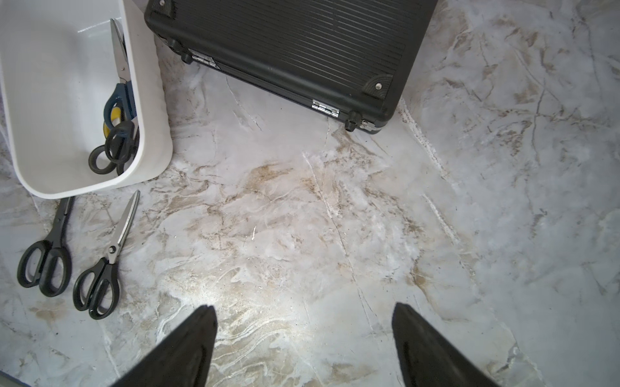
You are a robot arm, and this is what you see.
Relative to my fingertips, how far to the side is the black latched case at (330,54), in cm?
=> right 2.3
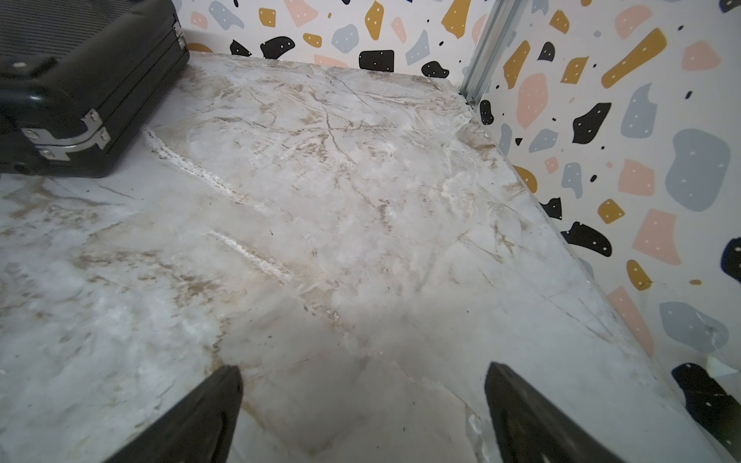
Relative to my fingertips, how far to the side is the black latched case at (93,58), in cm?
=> left 18.8
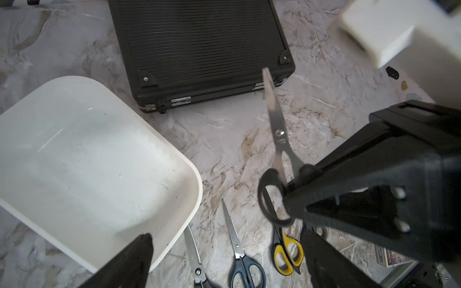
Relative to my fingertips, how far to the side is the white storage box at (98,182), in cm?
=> left 20.0
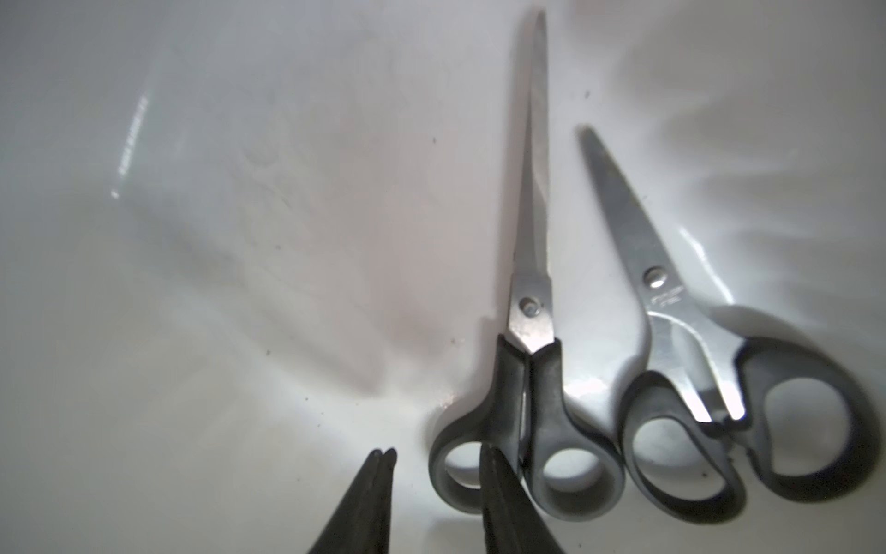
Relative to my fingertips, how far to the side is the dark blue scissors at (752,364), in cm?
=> right 8.4
